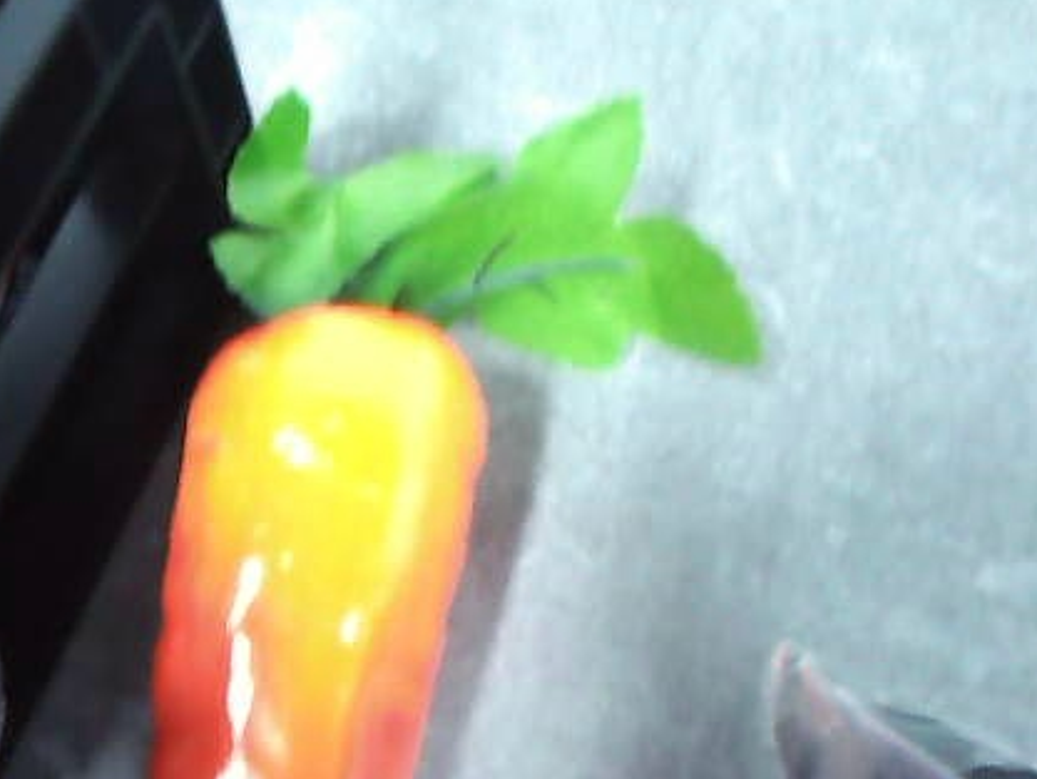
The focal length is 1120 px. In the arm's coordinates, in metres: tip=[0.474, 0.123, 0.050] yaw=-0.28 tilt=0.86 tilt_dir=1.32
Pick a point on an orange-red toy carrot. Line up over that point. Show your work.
Orange-red toy carrot: at (302, 640)
Going straight down, the gripper lands at: (391, 678)
Gap right in the picture ≈ -0.011 m
Gap up in the picture ≈ 0.003 m
Picture right, in the arm's axes = (cos(yaw), sin(yaw)) = (cos(-0.28), sin(-0.28)) = (0.961, -0.276)
Picture up, in the arm's axes = (-sin(yaw), cos(yaw)) = (0.276, 0.961)
Move = gap right × picture right + gap up × picture up = -0.011 × (0.961, -0.276) + 0.003 × (0.276, 0.961) = (-0.010, 0.006) m
Target = tip + move = (0.474, 0.123) + (-0.010, 0.006) = (0.464, 0.129) m
Distance to move = √((-0.010)² + 0.006²) = 0.012 m
Already lined up (within 0.02 m)? 0.012 < 0.02, so yes
